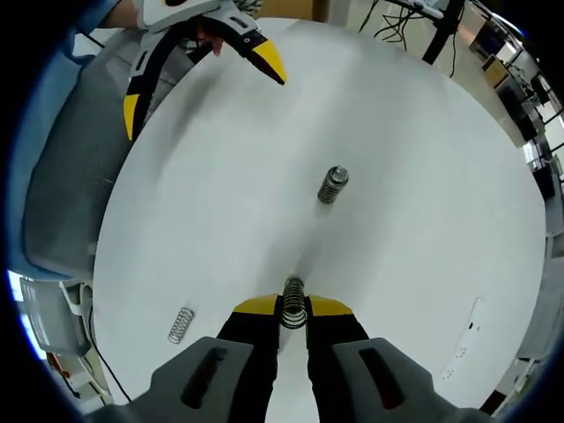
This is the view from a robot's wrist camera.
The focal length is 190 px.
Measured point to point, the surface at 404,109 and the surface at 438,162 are 8.6 centimetres apart.
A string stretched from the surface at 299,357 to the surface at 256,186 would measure 17.8 centimetres.
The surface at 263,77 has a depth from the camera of 20.6 centimetres.
